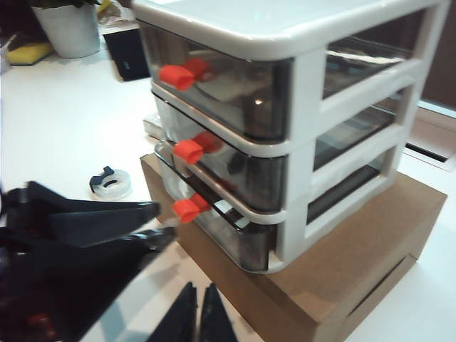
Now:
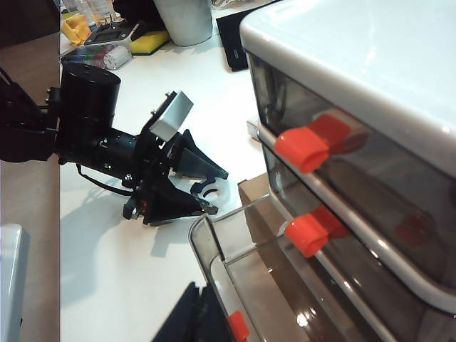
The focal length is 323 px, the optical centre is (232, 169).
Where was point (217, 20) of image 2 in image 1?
[104, 36]
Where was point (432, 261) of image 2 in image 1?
[251, 125]
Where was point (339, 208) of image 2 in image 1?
[206, 120]
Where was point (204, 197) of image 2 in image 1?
[104, 187]
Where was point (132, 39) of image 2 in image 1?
[10, 49]
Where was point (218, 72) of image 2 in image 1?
[109, 82]
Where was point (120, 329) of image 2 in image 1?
hidden
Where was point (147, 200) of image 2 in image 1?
hidden
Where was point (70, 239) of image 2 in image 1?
out of view
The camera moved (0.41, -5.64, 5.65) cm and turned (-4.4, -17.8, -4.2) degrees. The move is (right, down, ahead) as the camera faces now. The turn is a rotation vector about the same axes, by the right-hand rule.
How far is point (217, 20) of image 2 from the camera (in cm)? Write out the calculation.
In image 1: (104, 36)
Lens distortion: small
Corrected for the turn = (104, 36) rotated by (4.4, 17.8, 4.2) degrees = (218, 11)
Shift in y = 11 - 20 = -9 px, too small to triangulate
Depth: about 95.0 cm
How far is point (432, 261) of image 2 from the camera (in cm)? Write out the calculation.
In image 1: (251, 125)
Lens distortion: small
Corrected for the turn = (251, 125) rotated by (4.4, 17.8, 4.2) degrees = (363, 101)
Shift in y = 101 - 261 = -160 px
Pixels from centre = 101 - 169 = -68 px
Depth = (focal length * move down - pixels from centre * move ahead) / shift = (323 * (-5.64) - (-68) * 5.65) / (-160) = (-1821.72 - (-384.2)) / (-160) = -1437.52 / (-160) = 9.0 cm
